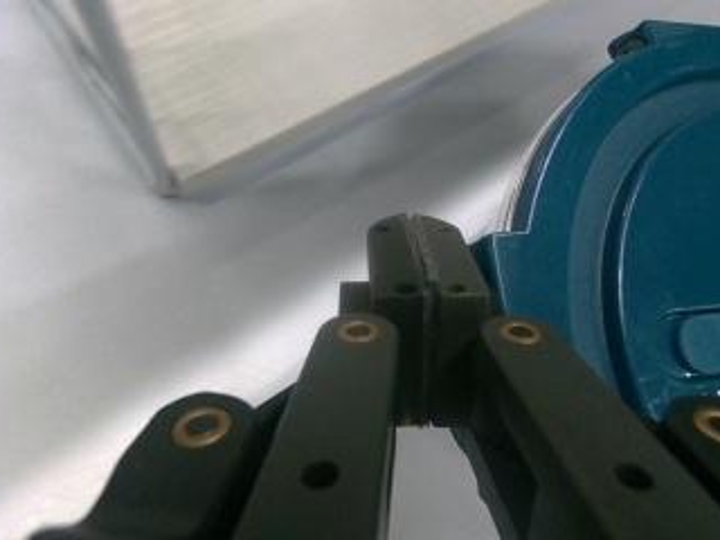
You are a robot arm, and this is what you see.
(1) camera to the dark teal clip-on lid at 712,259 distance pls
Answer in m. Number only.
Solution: 0.093
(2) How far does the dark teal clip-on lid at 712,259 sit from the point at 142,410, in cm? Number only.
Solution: 13.8
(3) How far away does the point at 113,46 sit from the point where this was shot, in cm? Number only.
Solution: 8.6
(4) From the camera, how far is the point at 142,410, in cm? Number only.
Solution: 13.1
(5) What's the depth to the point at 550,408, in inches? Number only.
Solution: 2.3
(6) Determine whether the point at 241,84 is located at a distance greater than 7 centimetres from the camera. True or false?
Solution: true
